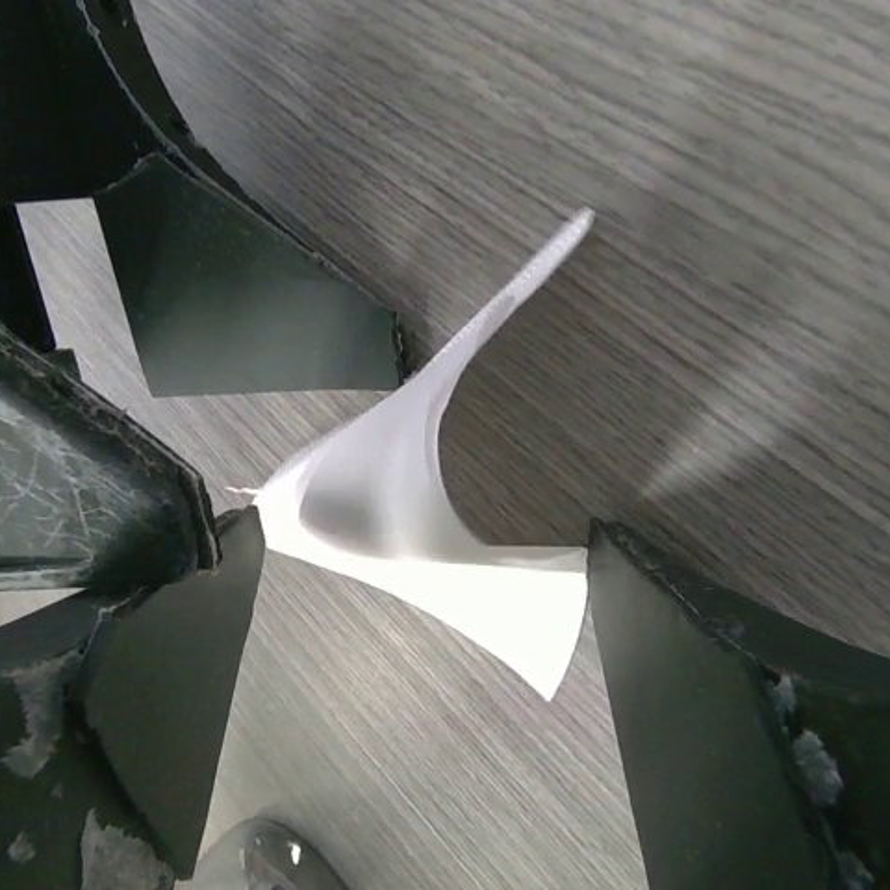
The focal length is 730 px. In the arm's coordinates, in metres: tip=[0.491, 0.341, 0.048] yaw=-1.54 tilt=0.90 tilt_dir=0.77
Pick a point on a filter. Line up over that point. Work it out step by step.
Filter: pixel (397, 490)
Spot straight below the gripper: (498, 499)
Offset right in the image ≈ -0.028 m
Offset up in the image ≈ -0.003 m
Image right, in the arm's axes = (cos(yaw), sin(yaw)) = (cos(-1.54), sin(-1.54)) = (0.031, -1.000)
Image up, in the arm's axes = (-sin(yaw), cos(yaw)) = (1.000, 0.031)
Move = offset right · image right + offset up · image up = -0.028 · (0.031, -1.000) + (-0.003) · (1.000, 0.031) = (-0.004, 0.028) m
Target = tip + move = (0.491, 0.341) + (-0.004, 0.028) = (0.487, 0.369) m
Length of the move = √((-0.004)² + 0.028²) = 0.028 m
Lined up already (within 0.02 m)? 0.028 ≥ 0.02, so no
